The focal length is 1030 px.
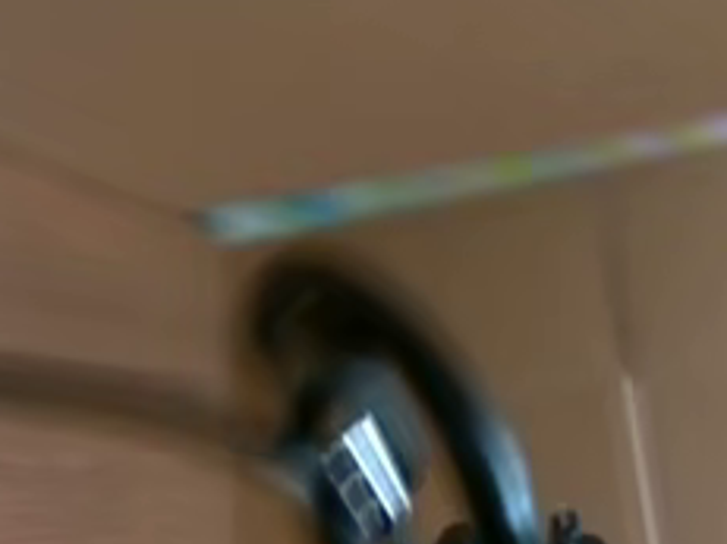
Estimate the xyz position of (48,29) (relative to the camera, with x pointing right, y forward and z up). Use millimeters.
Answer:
(-202, 704, 160)

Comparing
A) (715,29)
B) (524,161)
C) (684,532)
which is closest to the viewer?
(715,29)

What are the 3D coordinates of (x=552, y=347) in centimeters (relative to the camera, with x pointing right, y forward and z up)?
(18.9, 100.0, -7.4)

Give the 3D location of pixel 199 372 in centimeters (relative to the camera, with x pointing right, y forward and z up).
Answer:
(-16.2, 110.6, -10.2)

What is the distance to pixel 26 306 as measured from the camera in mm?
892

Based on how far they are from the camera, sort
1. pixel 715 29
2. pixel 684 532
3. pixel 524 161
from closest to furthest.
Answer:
1. pixel 715 29
2. pixel 684 532
3. pixel 524 161

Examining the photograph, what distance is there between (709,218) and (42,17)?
61.1cm

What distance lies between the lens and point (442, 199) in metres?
1.081

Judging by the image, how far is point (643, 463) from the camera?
94.2 centimetres

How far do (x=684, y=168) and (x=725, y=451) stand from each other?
27.6 centimetres

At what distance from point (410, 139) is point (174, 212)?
0.297 m

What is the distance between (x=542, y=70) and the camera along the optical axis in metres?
0.805

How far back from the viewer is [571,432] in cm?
97.8

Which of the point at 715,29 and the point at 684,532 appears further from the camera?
the point at 684,532

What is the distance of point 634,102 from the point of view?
882 mm

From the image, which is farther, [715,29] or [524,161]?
[524,161]

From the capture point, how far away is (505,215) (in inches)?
41.22

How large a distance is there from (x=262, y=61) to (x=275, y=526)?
20.88 inches

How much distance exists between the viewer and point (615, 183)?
1.003 meters

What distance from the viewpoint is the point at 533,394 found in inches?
39.36

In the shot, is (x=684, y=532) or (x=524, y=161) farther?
(x=524, y=161)

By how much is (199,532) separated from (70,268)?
0.967 ft

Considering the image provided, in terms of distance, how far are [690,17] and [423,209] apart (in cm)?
42.5
